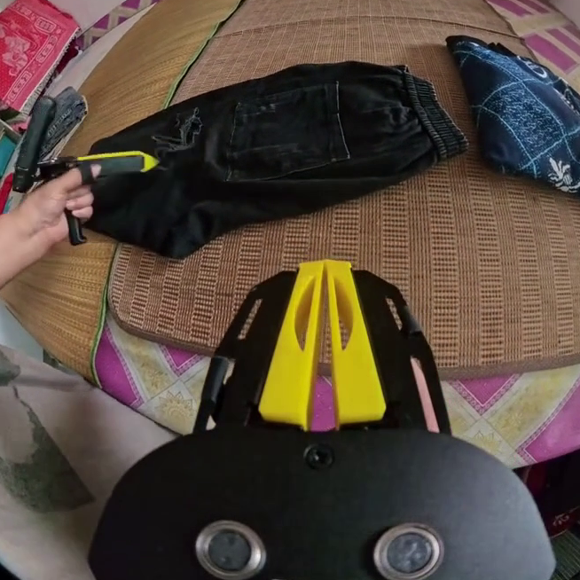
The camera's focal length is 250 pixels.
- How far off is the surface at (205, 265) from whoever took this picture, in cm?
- 33.1 centimetres.
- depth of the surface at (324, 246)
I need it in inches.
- 11.5 inches.
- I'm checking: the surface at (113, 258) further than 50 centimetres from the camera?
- No.
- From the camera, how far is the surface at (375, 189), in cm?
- 27.0 centimetres.
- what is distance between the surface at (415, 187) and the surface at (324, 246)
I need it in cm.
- 14.1 centimetres.
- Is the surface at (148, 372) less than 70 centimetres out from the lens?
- Yes.
